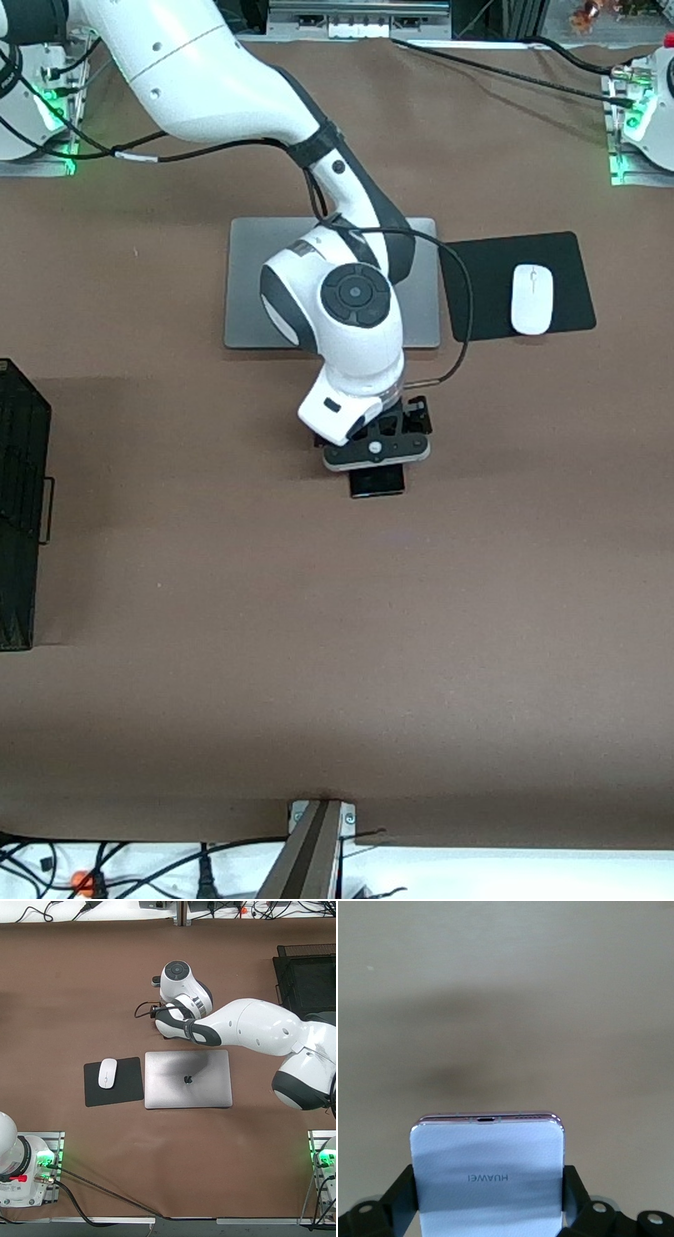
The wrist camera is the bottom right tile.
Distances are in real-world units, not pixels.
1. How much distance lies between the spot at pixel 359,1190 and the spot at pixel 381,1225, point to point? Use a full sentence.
The real-world distance between the spot at pixel 359,1190 and the spot at pixel 381,1225 is approximately 33.3 centimeters.
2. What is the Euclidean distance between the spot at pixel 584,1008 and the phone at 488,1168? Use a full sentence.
The segment joining the spot at pixel 584,1008 and the phone at 488,1168 has a length of 24.6 centimeters.
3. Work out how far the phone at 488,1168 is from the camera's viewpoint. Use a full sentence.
The picture puts the phone at 488,1168 at a depth of 12.9 centimeters.
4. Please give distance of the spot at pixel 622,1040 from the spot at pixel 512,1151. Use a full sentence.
The actual distance between the spot at pixel 622,1040 and the spot at pixel 512,1151 is close to 26.9 centimeters.
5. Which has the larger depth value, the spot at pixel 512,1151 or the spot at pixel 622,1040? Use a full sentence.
As for the spot at pixel 512,1151 and the spot at pixel 622,1040, the farther away is the spot at pixel 622,1040.
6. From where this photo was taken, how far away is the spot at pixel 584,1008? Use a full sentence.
Looking through the camera, the spot at pixel 584,1008 is about 31.9 centimeters away.
